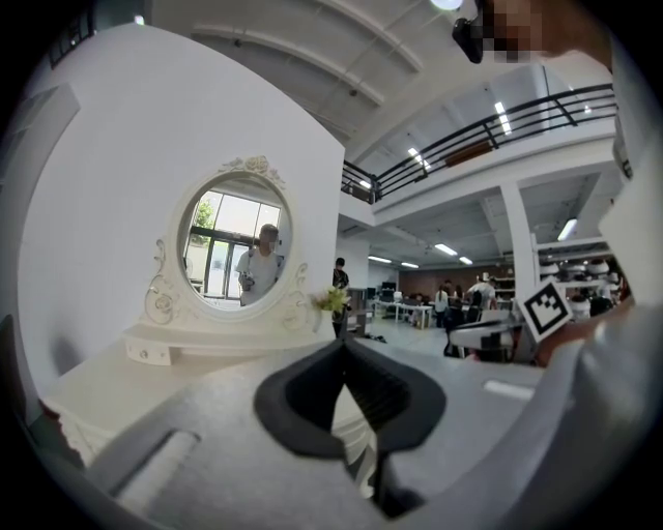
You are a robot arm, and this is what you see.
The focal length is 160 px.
Of the spot at pixel <352, 119> and the spot at pixel <383, 214>, the camera is closer to the spot at pixel <383, 214>.
Of the spot at pixel <202, 194> and the spot at pixel <425, 209>, the camera is closer to the spot at pixel <202, 194>.
In camera coordinates, the spot at pixel <219, 165> has a depth of 23.6 inches.
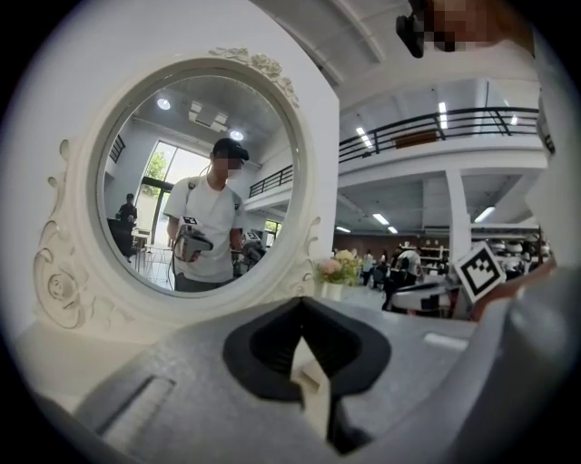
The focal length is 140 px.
Of the spot at pixel <361, 202> and the spot at pixel <290, 119>, the camera is closer to the spot at pixel <290, 119>.
Of the spot at pixel <405, 302> and the spot at pixel <365, 161>, the camera is closer to the spot at pixel <405, 302>.
In camera coordinates, the spot at pixel <334, 163> has a depth of 25.0 inches.
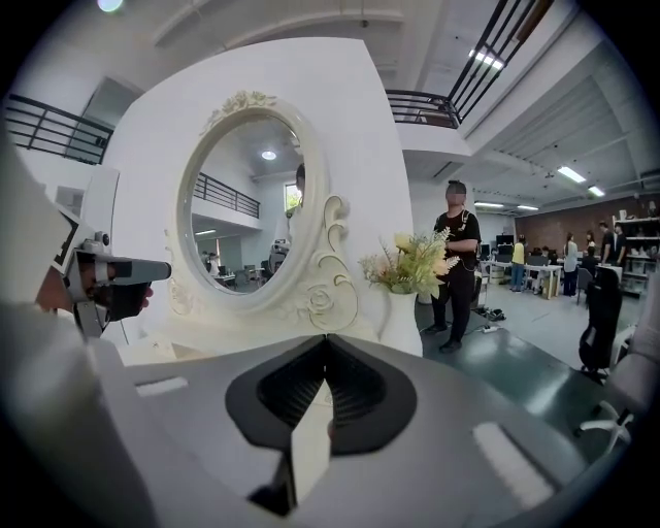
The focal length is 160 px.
Of the spot at pixel <194, 257> and the spot at pixel <262, 338>, the camera is closer to the spot at pixel <262, 338>.
Of the spot at pixel <312, 244> and the spot at pixel <436, 157>, the camera is closer to the spot at pixel <312, 244>.
In camera coordinates, the spot at pixel <269, 299> has a depth of 15.3 inches.
